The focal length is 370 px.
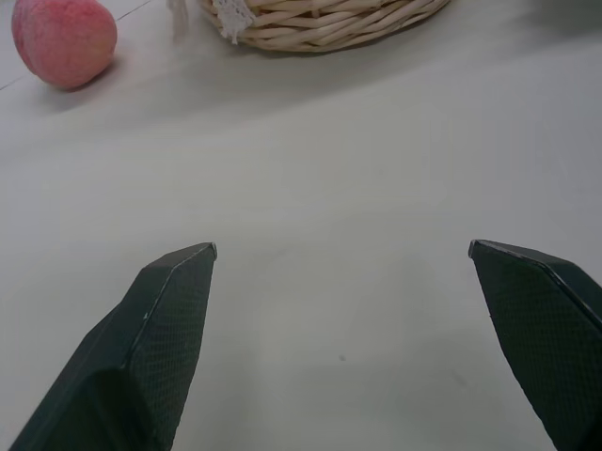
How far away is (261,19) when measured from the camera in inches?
8.67

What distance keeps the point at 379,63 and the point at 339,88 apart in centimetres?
3.1

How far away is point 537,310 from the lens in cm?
7.3

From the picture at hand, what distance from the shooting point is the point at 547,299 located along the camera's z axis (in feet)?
0.23

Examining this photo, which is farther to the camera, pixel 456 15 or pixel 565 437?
pixel 456 15

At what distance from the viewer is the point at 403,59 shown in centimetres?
22.1

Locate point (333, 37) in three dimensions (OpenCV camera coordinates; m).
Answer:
(0.019, -0.112, 0.219)

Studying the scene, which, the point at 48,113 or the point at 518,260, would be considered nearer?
the point at 518,260

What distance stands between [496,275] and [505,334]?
0.046 ft

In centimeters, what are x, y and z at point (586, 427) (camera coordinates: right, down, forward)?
(4.8, 3.4, 6.2)

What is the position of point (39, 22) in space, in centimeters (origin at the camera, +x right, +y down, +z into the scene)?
(-17.2, -13.5, 24.1)

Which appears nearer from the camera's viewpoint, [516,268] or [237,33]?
[516,268]

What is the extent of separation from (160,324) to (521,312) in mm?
73

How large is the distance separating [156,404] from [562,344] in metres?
0.07

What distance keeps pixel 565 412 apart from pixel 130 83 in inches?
12.23

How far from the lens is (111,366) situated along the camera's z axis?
56 millimetres

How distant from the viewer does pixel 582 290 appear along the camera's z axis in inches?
2.60

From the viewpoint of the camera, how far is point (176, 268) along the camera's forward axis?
0.07 m

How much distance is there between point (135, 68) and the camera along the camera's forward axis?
0.947ft

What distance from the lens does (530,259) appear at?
79 millimetres
